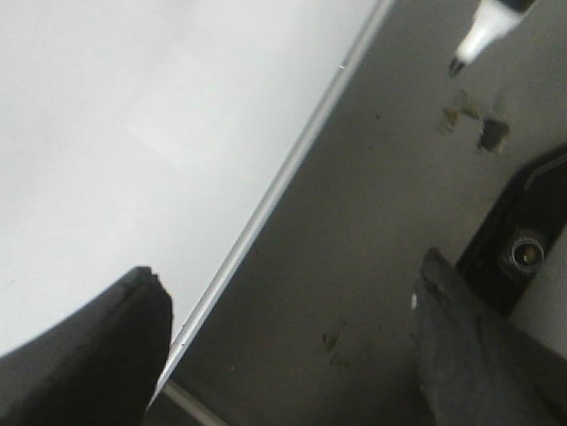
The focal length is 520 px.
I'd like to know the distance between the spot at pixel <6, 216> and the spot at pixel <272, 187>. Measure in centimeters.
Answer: Around 20.9 cm, point to point.
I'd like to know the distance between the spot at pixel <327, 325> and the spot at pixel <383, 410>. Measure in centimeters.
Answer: Around 19.9 cm, point to point.
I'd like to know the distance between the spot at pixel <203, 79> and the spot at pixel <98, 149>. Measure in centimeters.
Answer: Around 8.6 cm, point to point.
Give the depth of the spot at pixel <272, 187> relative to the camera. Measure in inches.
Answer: Approximately 17.9 in.
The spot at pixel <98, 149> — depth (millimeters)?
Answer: It's about 337 mm away.
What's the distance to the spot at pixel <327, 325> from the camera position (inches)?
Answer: Estimated at 44.2 in.
